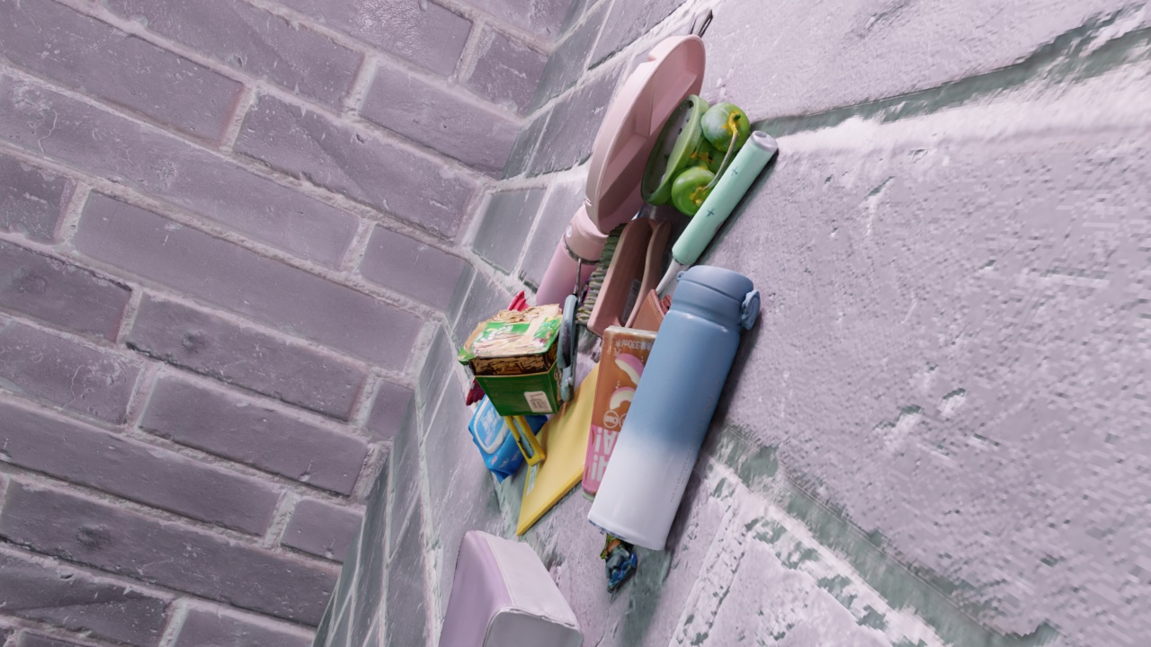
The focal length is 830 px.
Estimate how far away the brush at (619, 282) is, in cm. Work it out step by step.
Edge pixels: (645, 217), (600, 337)
Physical size across the view ~ 14.0 cm
Apparent size = sqrt((645 - 600)**2 + (337 - 217)**2) = 128 px
Depth = focal length * physical size / apparent size = 830 * 14.0 / 128 = 90.8 cm
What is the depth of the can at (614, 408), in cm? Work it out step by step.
Edge pixels: (649, 330), (587, 497)
Physical size across the view ~ 15.1 cm
Apparent size = sqrt((649 - 587)**2 + (497 - 330)**2) = 178 px
Depth = focal length * physical size / apparent size = 830 * 15.1 / 178 = 70.4 cm
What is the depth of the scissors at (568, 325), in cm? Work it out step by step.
Edge pixels: (577, 264), (568, 401)
Physical size across the view ~ 15.6 cm
Apparent size = sqrt((577 - 568)**2 + (401 - 264)**2) = 137 px
Depth = focal length * physical size / apparent size = 830 * 15.6 / 137 = 94.5 cm
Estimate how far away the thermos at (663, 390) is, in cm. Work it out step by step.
Edge pixels: (727, 270), (623, 540)
Physical size across the view ~ 22.4 cm
Apparent size = sqrt((727 - 623)**2 + (540 - 270)**2) = 289 px
Depth = focal length * physical size / apparent size = 830 * 22.4 / 289 = 64.3 cm
